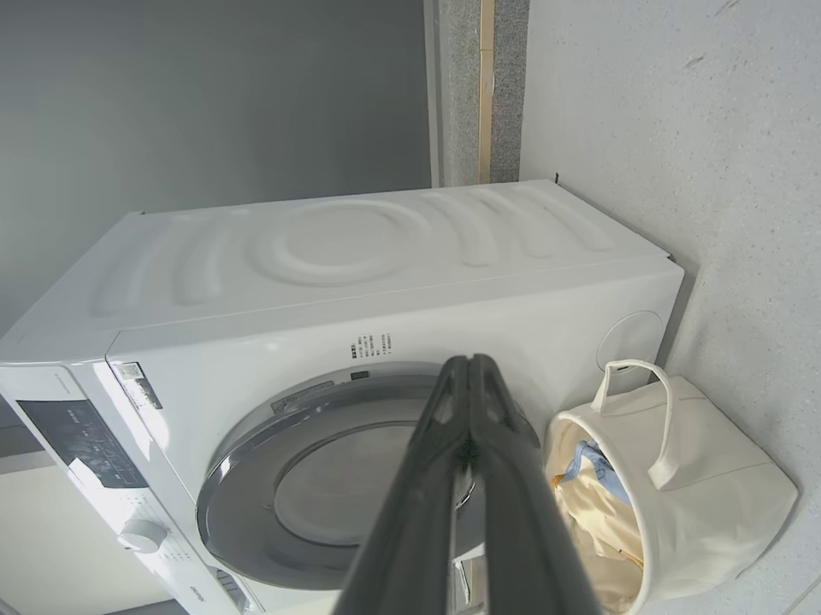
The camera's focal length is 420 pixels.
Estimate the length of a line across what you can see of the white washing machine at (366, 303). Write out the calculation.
Real span: about 84.6 cm
Edge pixels: (94, 505), (532, 182)
Span in the image = sqrt((532 - 94)^2 + (505 - 182)^2) = 544 px
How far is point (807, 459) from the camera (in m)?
0.444
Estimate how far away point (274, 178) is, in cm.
111.4
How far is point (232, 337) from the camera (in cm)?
44.5
